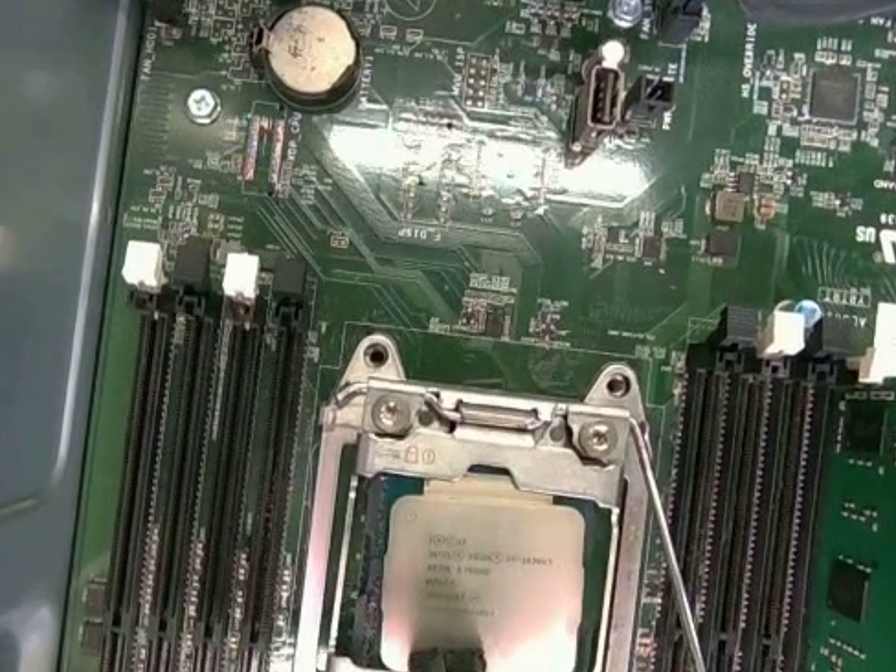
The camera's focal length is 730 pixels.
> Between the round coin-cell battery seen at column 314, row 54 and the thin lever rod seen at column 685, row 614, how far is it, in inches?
5.9 in.
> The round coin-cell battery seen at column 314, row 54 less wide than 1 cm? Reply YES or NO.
NO.
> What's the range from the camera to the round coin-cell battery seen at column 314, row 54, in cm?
16.1 cm.
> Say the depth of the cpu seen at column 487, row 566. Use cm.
15.8 cm.
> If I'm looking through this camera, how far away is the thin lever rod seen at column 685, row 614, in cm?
16.4 cm.
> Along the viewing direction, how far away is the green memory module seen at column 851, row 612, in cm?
14.8 cm.
